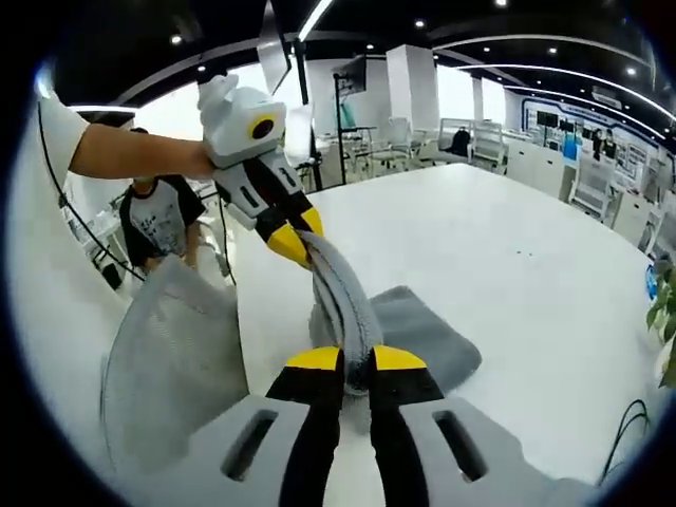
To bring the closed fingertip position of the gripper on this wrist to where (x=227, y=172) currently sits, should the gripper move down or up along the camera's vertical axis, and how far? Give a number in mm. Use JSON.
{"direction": "up", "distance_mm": 128}

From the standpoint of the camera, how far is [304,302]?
386 mm

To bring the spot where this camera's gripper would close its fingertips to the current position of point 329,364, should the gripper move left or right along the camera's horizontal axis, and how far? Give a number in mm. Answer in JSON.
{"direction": "left", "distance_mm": 20}

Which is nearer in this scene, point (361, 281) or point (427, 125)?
point (361, 281)

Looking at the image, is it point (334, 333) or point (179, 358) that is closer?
point (334, 333)

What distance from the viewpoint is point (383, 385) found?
72 mm

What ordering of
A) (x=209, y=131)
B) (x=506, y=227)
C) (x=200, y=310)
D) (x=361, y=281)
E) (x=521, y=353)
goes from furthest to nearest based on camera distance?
(x=506, y=227) > (x=361, y=281) > (x=200, y=310) > (x=521, y=353) > (x=209, y=131)

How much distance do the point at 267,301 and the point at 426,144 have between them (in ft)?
11.198

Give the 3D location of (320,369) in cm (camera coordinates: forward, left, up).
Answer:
(8.1, 1.2, -5.1)

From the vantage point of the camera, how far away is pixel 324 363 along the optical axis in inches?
3.39

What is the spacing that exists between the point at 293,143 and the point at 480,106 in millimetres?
6522

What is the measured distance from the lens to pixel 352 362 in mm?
100

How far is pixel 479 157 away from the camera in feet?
7.918

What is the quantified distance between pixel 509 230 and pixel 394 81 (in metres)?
4.647

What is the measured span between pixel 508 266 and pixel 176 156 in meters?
0.598

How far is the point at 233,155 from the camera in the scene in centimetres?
17.8

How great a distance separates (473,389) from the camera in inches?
8.33

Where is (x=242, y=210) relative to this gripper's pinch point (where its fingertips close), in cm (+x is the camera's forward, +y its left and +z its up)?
(6.2, 11.2, 8.8)

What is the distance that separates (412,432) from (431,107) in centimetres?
511.1

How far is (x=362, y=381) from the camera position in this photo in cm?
9.9

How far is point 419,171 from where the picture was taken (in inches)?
39.89

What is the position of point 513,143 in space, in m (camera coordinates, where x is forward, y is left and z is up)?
(1.976, -2.004, 1.264)

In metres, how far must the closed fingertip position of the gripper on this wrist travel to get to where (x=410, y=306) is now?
0.240

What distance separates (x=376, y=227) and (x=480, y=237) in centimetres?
27.2

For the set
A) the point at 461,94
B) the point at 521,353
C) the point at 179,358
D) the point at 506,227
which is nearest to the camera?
the point at 179,358

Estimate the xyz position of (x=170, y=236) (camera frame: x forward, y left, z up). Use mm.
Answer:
(796, 839, 47)

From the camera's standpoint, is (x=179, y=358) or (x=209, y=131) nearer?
(x=209, y=131)
